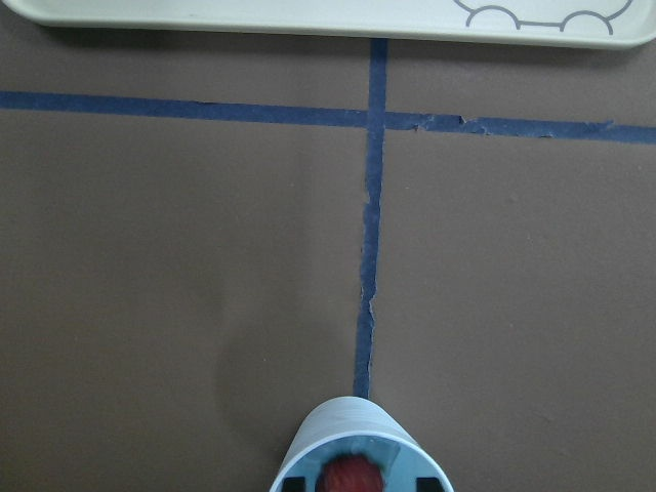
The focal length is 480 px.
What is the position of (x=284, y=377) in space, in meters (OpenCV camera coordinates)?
(-0.024, 0.071, 0.263)

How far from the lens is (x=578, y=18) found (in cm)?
27.0

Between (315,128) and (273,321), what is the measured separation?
0.359 ft

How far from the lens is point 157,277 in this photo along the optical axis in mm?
262

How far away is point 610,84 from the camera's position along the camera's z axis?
0.890 feet

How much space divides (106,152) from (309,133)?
11.2cm

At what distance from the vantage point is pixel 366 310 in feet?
0.869

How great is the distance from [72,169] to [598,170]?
294 millimetres

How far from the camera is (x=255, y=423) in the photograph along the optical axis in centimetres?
26.2

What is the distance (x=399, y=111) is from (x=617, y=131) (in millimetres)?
126

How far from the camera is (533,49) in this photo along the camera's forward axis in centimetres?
27.0

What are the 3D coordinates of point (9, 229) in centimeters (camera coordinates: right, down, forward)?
(-17.4, -1.1, 25.9)

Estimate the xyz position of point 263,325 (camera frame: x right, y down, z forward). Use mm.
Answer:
(-36, 42, 263)

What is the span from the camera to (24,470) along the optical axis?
0.257m

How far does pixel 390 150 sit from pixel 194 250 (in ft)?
0.400

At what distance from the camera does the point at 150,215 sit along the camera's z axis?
0.262 m

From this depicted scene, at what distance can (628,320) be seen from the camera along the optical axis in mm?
270

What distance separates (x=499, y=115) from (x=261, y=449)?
8.99 inches
